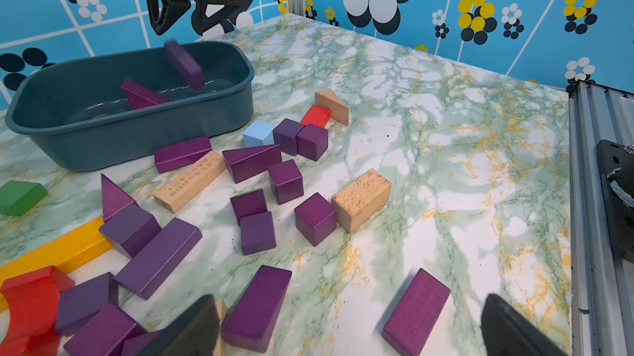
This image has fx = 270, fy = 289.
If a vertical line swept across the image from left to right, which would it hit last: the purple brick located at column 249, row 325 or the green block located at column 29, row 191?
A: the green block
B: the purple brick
B
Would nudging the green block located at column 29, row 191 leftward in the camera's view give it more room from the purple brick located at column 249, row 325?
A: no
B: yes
B
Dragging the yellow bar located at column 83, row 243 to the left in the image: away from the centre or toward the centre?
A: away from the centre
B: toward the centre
A
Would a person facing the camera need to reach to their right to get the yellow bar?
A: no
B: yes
B
